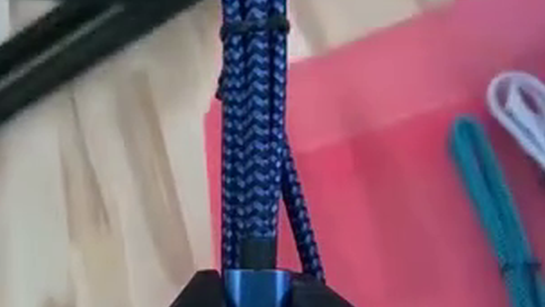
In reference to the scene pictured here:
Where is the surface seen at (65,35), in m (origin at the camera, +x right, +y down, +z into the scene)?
(-0.169, -0.097, 0.471)

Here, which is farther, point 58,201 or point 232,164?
point 58,201

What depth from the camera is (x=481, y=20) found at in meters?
0.287

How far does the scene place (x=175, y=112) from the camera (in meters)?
0.402

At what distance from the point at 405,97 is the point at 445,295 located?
10.8 centimetres

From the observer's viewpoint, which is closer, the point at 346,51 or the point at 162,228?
the point at 346,51

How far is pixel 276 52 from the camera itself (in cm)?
9.8

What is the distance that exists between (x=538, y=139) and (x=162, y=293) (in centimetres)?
21.3

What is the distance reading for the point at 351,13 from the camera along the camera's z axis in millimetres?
381

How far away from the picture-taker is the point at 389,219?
30.8cm

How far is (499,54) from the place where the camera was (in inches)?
12.39

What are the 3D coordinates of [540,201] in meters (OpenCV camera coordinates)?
(0.123, 0.023, 0.284)

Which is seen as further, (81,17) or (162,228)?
(81,17)

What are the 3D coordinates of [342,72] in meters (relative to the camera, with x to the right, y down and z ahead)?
(0.035, -0.041, 0.310)

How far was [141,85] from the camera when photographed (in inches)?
16.90

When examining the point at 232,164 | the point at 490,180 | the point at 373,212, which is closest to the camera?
the point at 232,164

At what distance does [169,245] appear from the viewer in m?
0.354

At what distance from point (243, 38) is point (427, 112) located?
0.247 m

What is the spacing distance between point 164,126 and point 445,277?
0.210 metres

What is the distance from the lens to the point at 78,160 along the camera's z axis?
42.1 cm

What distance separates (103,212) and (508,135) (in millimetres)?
250

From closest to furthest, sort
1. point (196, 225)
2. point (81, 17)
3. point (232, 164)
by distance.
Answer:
point (232, 164) < point (196, 225) < point (81, 17)

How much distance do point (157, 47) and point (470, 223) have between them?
0.260 meters
